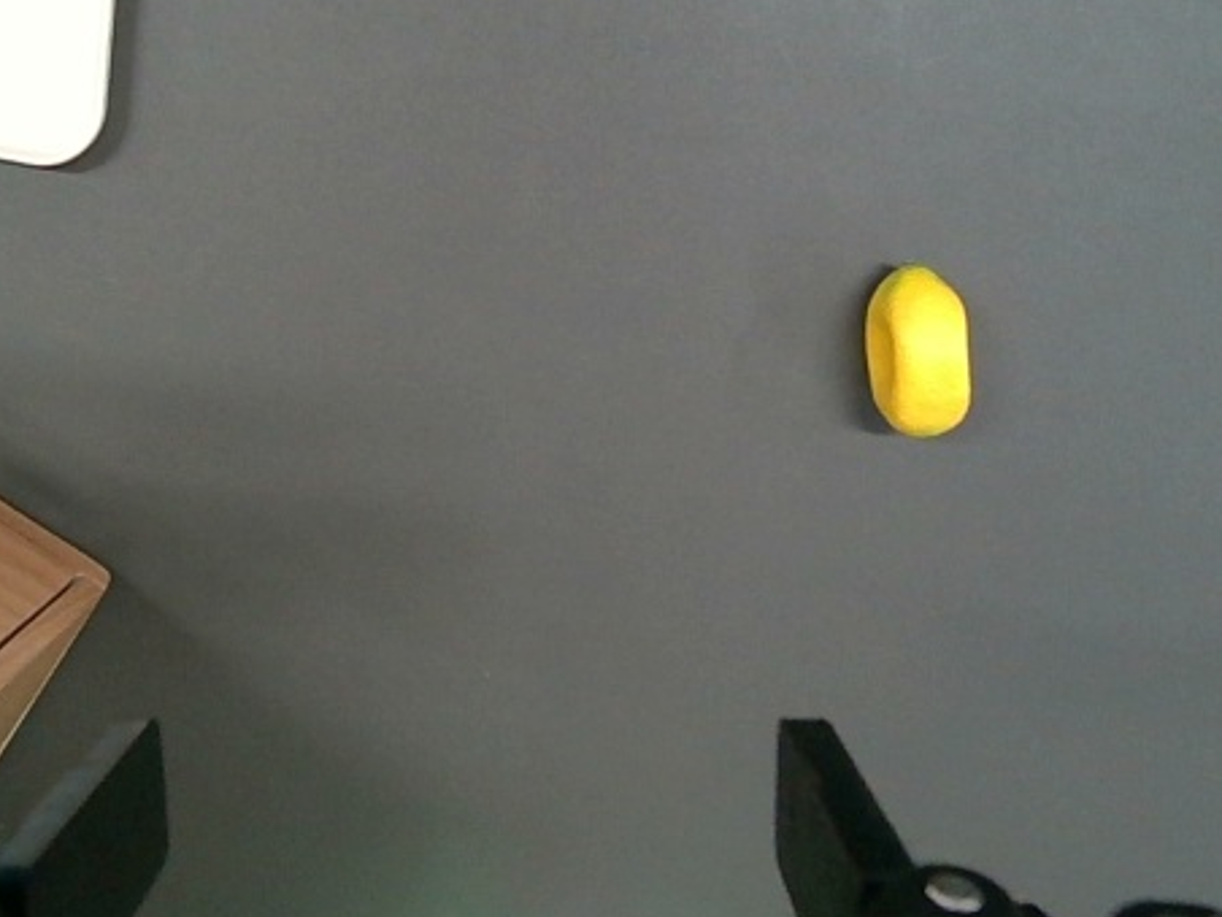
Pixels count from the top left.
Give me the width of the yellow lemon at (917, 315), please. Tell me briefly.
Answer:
It's about 1.8 in across.
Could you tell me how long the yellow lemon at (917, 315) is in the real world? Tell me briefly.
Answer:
I'd say 3.2 in.
